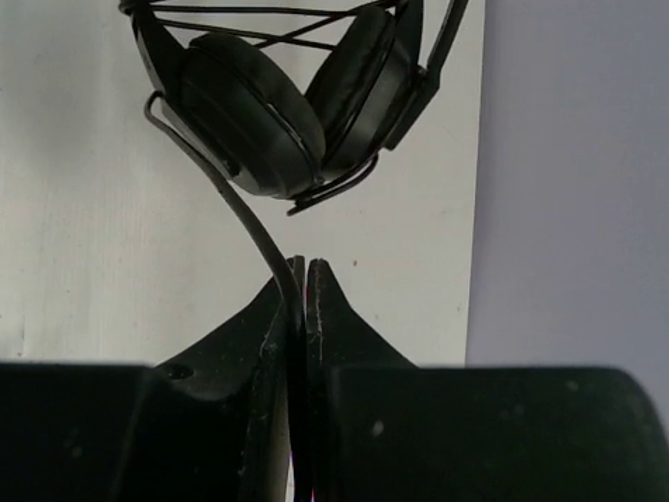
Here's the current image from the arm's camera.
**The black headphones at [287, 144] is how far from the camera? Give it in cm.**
About 25.7 centimeters.

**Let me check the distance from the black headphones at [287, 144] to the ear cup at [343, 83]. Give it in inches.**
About 1.7 inches.

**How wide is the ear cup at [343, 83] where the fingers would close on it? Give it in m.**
About 0.028 meters.

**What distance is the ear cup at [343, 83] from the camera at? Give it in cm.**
About 27.2 centimeters.

